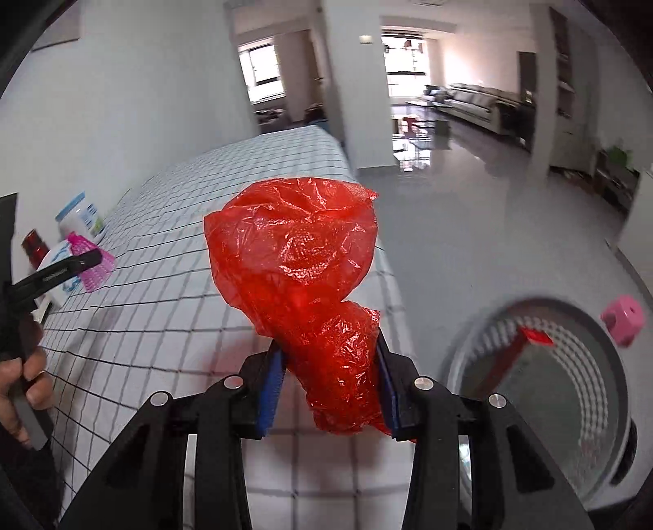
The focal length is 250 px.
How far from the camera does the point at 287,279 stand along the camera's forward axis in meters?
0.092

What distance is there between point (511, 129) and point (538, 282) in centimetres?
344.3

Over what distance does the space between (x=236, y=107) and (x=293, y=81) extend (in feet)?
12.985

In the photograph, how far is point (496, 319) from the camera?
9.10 inches

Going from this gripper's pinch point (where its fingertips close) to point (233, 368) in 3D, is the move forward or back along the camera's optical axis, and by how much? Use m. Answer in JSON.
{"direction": "forward", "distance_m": 0.064}

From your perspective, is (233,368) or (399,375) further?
(233,368)

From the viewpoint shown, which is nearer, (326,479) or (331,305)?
(331,305)

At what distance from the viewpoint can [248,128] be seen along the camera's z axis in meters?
1.835

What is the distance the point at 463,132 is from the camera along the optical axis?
10.737ft

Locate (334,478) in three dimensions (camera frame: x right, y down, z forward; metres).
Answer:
(0.004, 0.129, 0.124)

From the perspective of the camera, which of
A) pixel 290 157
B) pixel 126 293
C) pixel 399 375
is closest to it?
pixel 399 375

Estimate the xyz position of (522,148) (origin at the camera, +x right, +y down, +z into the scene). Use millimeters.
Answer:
(3149, -2097, 2720)

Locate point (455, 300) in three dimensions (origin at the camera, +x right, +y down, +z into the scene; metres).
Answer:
(0.614, 0.105, 1.096)

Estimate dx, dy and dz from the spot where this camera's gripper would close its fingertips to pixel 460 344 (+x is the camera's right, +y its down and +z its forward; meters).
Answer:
(0.119, 0.023, 0.068)

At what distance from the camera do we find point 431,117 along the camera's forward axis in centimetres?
388.2

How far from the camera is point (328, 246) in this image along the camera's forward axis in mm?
101

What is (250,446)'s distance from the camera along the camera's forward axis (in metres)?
0.144

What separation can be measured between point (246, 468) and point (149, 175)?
1320mm

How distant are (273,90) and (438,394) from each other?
646.6 centimetres

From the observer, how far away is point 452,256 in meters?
1.302

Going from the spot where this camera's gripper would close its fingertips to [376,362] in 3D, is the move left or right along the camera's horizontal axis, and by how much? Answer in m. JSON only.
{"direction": "right", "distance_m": 0.018}

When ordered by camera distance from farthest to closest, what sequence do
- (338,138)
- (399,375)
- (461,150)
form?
(461,150) → (338,138) → (399,375)

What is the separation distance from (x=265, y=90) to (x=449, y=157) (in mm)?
4693

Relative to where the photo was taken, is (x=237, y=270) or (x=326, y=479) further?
(x=326, y=479)

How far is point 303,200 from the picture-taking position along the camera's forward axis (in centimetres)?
11.3

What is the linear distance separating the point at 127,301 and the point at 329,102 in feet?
9.067

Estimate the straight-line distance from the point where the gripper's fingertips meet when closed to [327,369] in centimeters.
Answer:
3.6
